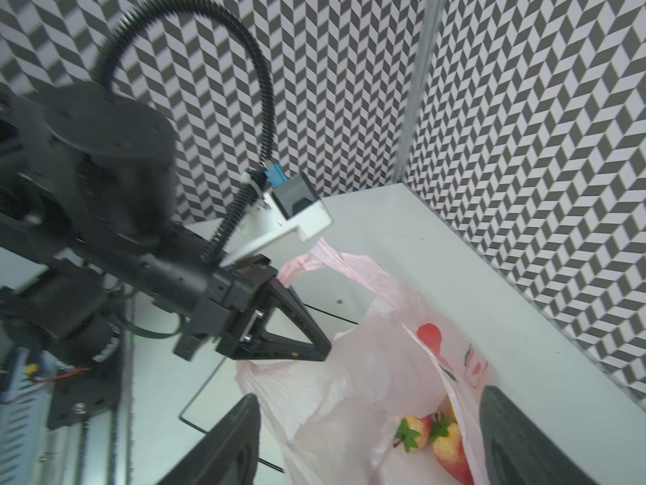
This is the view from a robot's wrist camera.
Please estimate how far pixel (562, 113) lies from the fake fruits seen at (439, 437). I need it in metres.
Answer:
0.520 metres
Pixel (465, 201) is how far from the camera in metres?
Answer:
0.638 metres
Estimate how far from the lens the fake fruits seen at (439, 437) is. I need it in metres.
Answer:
0.321 metres
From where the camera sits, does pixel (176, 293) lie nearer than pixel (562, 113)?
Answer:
yes
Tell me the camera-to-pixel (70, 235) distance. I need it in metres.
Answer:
0.224 metres
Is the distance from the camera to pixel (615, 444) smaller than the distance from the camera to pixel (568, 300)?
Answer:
yes
